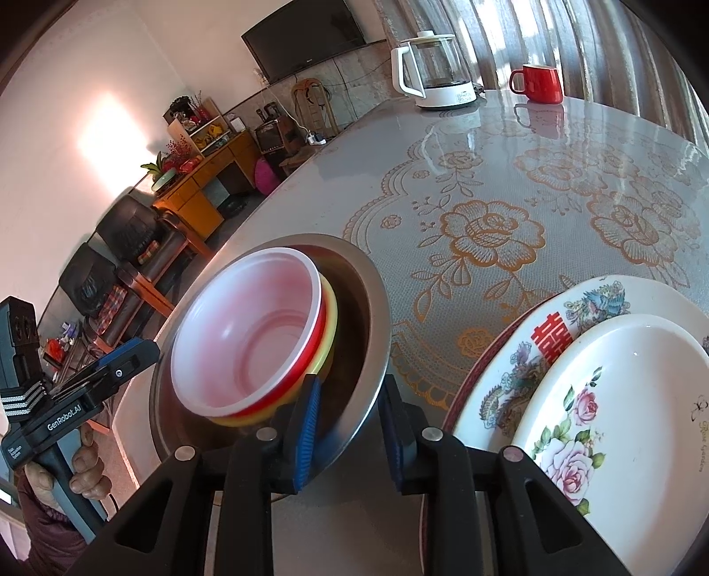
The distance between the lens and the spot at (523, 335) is 3.9 in.
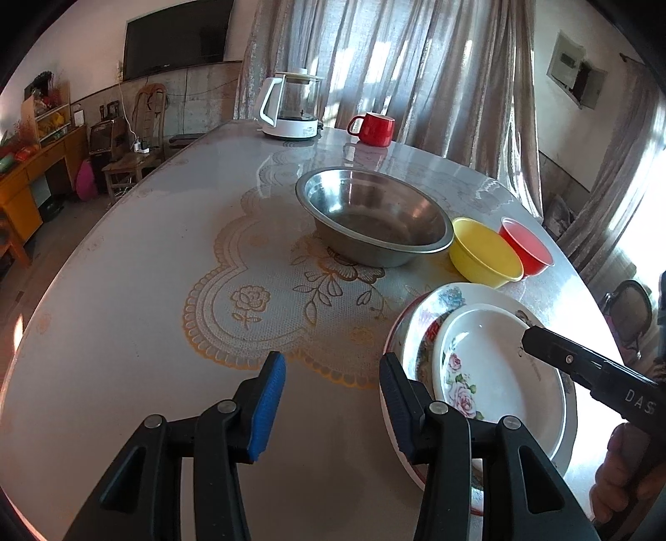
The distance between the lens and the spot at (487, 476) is 2.1 in.
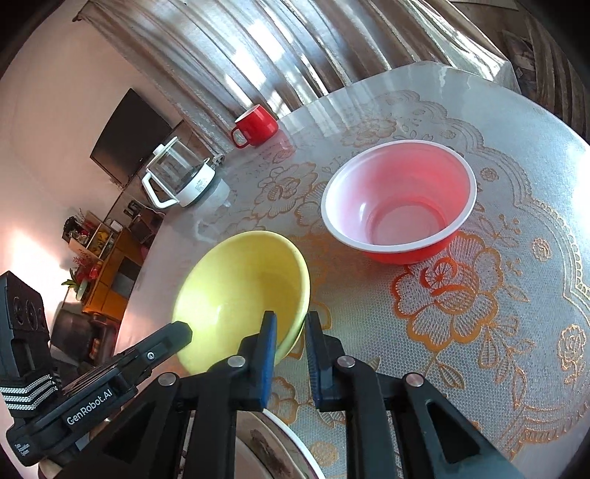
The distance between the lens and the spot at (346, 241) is 5.3 in.
